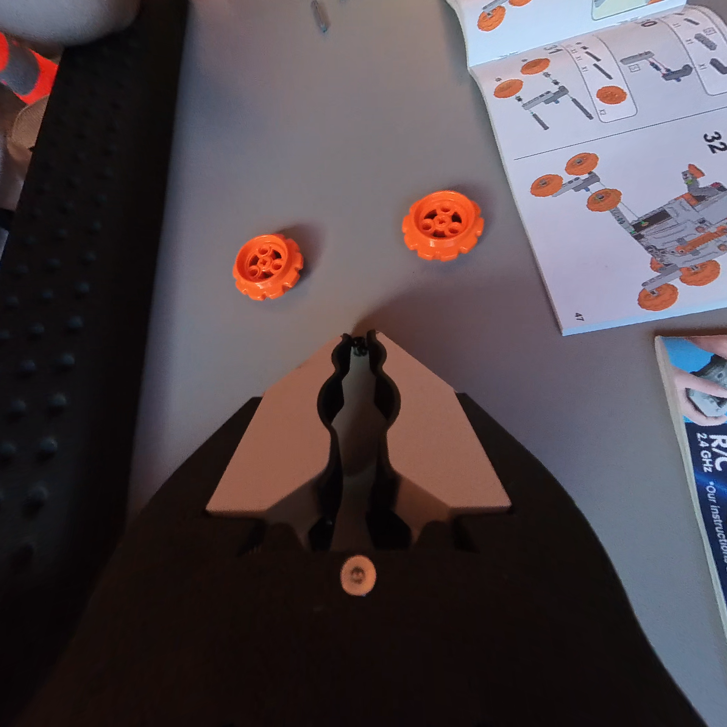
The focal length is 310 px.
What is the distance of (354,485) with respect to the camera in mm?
138

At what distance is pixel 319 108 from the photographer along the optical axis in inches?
8.27

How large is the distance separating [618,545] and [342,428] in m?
0.117

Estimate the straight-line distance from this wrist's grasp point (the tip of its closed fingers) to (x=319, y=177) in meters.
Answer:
0.114

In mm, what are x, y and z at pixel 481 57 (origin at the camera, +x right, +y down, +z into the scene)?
(74, -193, 192)

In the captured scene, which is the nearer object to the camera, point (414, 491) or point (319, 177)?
point (414, 491)

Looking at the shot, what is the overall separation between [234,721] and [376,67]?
305 mm

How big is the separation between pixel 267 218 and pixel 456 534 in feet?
0.643

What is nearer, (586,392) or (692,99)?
(586,392)

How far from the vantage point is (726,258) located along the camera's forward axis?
136 millimetres

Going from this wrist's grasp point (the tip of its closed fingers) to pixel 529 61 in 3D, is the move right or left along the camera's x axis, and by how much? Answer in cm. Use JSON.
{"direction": "right", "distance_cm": 10.1}

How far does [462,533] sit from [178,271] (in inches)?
8.20

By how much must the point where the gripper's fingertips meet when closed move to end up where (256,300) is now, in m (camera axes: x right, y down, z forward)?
(-0.060, -0.023, 0.022)

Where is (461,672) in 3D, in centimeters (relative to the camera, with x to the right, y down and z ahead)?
(1.3, 4.1, 4.1)

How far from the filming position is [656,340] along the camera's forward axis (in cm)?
13.2

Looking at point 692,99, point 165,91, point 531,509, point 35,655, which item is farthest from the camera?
point 165,91

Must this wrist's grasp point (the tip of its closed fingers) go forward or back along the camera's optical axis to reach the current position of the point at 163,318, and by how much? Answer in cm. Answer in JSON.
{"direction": "forward", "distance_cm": 2.9}

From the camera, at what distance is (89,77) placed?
0.231 metres

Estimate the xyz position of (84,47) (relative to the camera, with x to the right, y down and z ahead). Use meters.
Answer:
(-0.224, -0.254, 0.245)

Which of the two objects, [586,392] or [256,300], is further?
[256,300]

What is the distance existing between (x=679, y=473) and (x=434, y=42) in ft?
0.943

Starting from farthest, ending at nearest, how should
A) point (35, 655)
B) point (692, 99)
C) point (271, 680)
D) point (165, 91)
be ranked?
point (165, 91) → point (692, 99) → point (35, 655) → point (271, 680)

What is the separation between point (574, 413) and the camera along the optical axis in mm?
130

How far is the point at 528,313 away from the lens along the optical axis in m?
0.146

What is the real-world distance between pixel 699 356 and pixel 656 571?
85 millimetres

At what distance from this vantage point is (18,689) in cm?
11.7

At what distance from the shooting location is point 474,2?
0.616 feet
